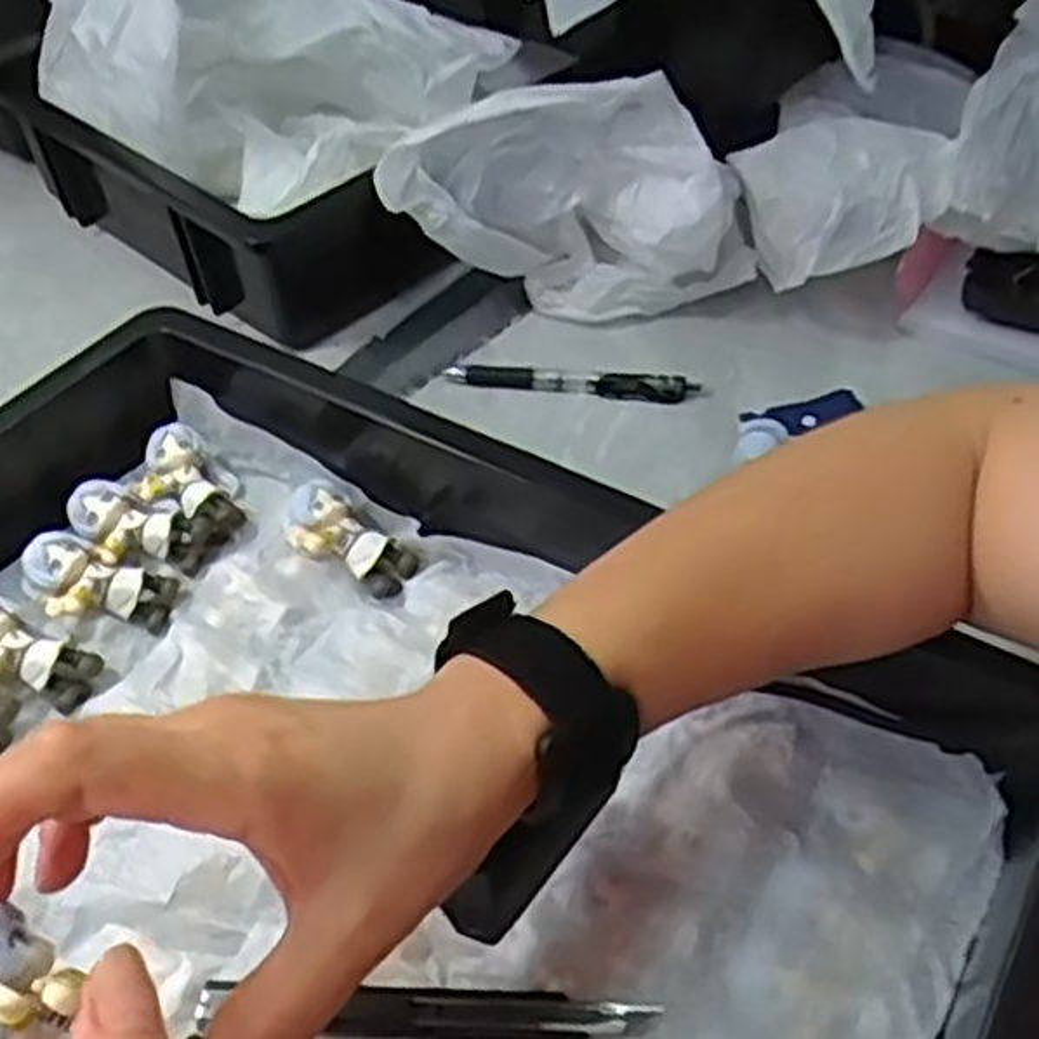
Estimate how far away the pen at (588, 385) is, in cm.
60.4
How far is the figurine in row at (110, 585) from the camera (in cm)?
47.1
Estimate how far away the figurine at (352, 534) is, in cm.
48.4
